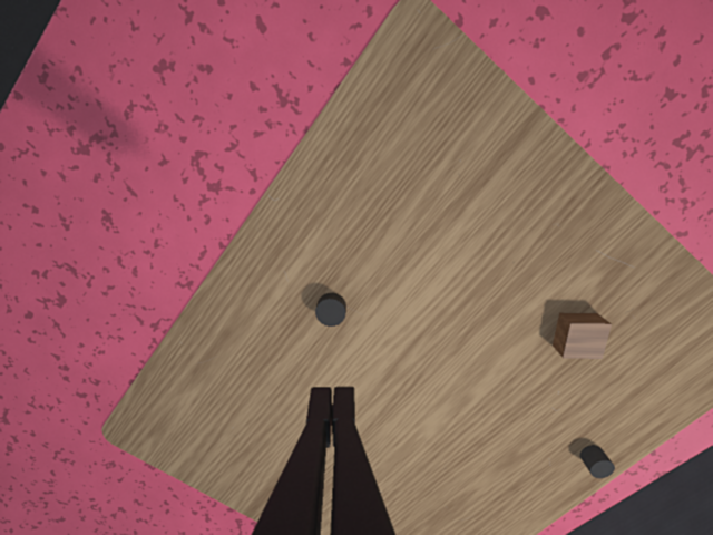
farther object (pixel (240, 323) | pixel (569, 75)): Pixel (240, 323).
camera depth of the cap near (331, 309): 300 mm.
pixel (240, 323) → the block near (582, 336) length: 278 mm.
